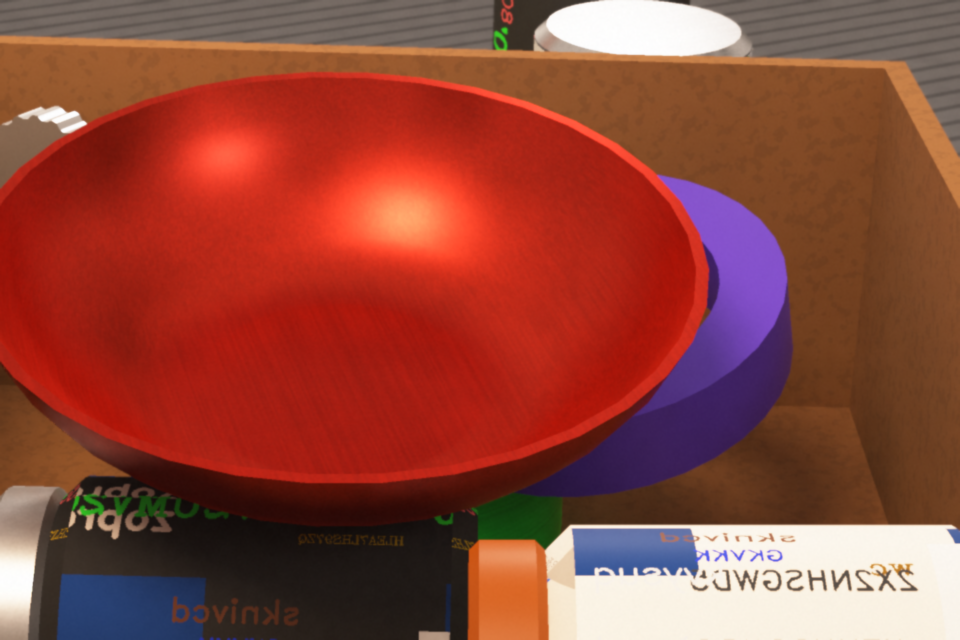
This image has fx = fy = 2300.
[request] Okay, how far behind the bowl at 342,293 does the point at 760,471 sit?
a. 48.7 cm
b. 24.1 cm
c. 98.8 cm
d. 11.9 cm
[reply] d
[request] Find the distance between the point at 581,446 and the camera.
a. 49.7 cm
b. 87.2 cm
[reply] a
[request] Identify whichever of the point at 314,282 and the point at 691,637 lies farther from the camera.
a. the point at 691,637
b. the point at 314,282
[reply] b
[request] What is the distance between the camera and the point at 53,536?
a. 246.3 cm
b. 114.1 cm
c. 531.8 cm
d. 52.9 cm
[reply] d
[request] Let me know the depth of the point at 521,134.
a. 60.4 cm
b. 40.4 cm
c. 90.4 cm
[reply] a
